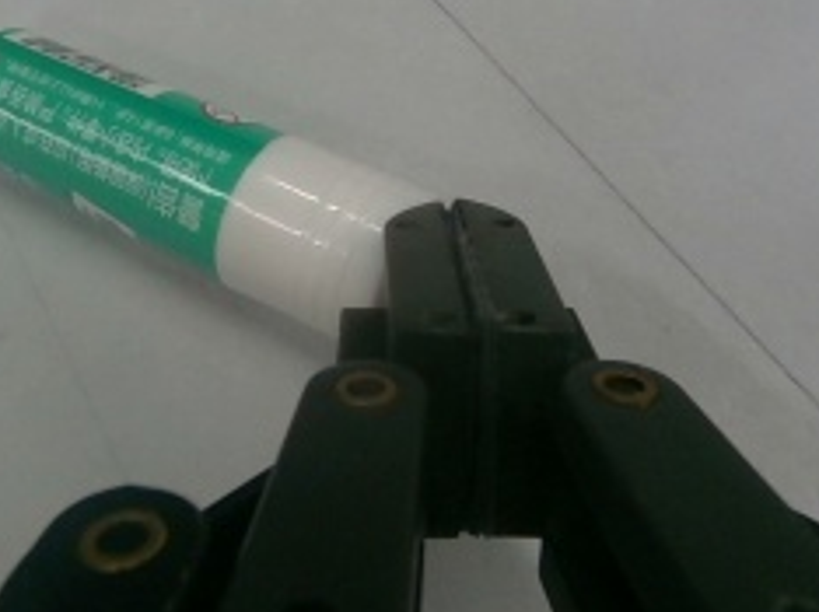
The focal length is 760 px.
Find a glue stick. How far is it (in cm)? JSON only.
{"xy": [215, 187], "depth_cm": 10.9}
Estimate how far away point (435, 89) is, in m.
0.14
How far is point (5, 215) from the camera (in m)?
0.14
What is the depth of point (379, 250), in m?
0.09
